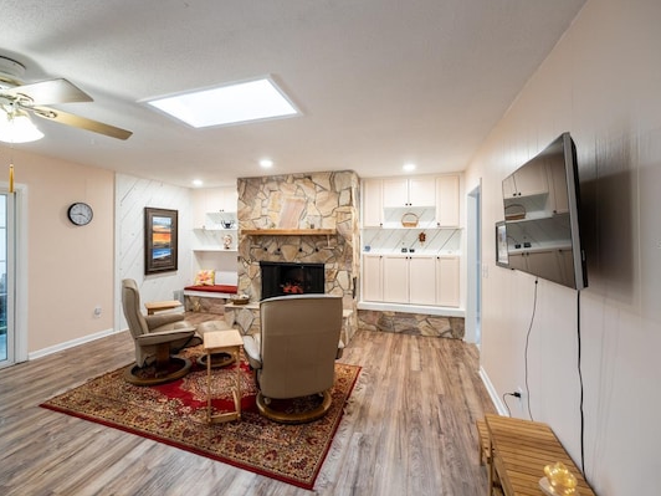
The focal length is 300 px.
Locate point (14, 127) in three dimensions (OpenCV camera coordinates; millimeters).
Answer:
(-1917, -730, 1652)

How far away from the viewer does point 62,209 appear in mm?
3740

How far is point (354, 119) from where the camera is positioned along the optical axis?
2638mm

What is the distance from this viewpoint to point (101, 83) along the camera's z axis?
1.87m

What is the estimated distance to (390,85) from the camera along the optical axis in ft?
6.74

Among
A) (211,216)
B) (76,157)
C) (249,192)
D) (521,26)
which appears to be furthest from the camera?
(211,216)

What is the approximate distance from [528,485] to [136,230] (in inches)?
223

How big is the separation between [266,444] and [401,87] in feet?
8.75

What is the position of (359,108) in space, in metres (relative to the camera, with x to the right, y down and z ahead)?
(0.21, -1.10, 2.41)

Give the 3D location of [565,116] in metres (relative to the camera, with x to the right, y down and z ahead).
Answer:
(1.14, -0.65, 1.59)

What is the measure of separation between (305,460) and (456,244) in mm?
3993

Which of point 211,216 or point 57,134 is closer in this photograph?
point 57,134

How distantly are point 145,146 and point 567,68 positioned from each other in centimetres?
362

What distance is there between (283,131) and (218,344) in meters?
2.00

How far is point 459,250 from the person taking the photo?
5.01 m

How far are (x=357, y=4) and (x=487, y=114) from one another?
1.74m

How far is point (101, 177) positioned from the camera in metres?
4.27

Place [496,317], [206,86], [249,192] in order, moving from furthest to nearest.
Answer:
1. [249,192]
2. [496,317]
3. [206,86]

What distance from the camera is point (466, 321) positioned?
15.1 ft

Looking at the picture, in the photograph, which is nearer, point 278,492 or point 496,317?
point 278,492

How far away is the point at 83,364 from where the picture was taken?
331cm

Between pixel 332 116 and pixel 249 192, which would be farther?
pixel 249 192

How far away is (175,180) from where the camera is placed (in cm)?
531
